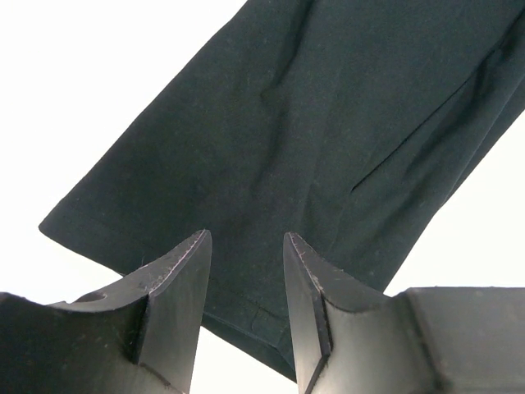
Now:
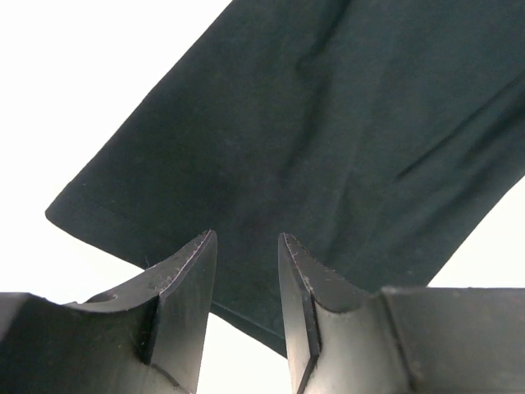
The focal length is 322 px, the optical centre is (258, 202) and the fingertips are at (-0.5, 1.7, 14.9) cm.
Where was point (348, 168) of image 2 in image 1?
[309, 181]
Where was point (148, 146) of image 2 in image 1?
[135, 164]
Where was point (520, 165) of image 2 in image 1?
[452, 174]
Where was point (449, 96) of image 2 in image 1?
[388, 119]
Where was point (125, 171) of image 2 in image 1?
[114, 186]
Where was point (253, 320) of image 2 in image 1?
[232, 323]
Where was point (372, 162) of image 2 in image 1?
[330, 175]
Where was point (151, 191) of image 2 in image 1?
[137, 205]
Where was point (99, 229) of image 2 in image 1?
[90, 241]
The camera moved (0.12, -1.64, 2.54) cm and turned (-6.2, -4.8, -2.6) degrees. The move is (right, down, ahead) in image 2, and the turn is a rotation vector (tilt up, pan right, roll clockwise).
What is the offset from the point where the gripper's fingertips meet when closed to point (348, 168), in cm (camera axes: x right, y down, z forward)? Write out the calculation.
Same point in image 1: (309, 181)
Lens distortion: small
With the camera's turn undone = (309, 181) rotated by (6.2, 4.8, 2.6) degrees = (340, 148)
Shift in y = 148 - 168 = -20 px
Pixels from centre = 148 - 202 = -54 px
Depth = (focal length * move down - pixels from centre * move ahead) / shift = (322 * (-1.64) - (-54) * 2.54) / (-20) = (-528.08 - (-137.16)) / (-20) = -390.92 / (-20) = 19.5 cm
Right of the camera = (x - centre x) * depth / focal length = (348 - 258) * 19.5 / 322 = 5.5 cm
Down from the camera = (y - centre y) * depth / focal length = (168 - 202) * 19.5 / 322 = -2.1 cm
From the fingertips = (right, down, depth) - fingertips = (5.5, -2.1, 19.5) - (-0.5, 1.7, 14.9) = (6.0, -3.8, 4.6) cm
Between the fingers? no
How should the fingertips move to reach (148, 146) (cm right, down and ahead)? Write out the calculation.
Same point in image 1: (135, 164)
Lens distortion: small
With the camera's turn undone = (135, 164) rotated by (6.2, 4.8, 2.6) degrees = (166, 125)
Shift in y = 125 - 146 = -21 px
Pixels from centre = 125 - 202 = -77 px
Depth = (focal length * move down - pixels from centre * move ahead) / shift = (322 * (-1.64) - (-77) * 2.54) / (-21) = (-528.08 - (-195.58)) / (-21) = -332.5 / (-21) = 15.8 cm
Right of the camera = (x - centre x) * depth / focal length = (148 - 258) * 15.8 / 322 = -5.4 cm
Down from the camera = (y - centre y) * depth / focal length = (146 - 202) * 15.8 / 322 = -2.7 cm
From the fingertips = (right, down, depth) - fingertips = (-5.4, -2.7, 15.8) - (-0.5, 1.7, 14.9) = (-4.9, -4.4, 0.9) cm
Between the fingers? no
